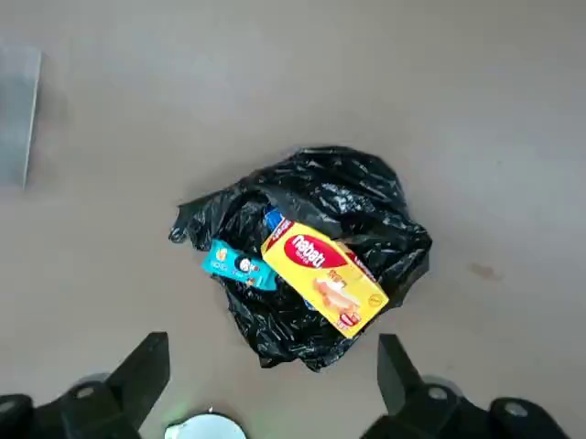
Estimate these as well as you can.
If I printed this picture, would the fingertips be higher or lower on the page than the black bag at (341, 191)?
lower

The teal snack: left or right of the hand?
left

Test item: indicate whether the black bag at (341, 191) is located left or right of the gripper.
right

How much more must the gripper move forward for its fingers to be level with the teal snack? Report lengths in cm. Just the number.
42.0

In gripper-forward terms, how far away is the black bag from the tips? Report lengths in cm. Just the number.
40.6

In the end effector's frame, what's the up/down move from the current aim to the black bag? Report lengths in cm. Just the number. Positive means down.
-5.1

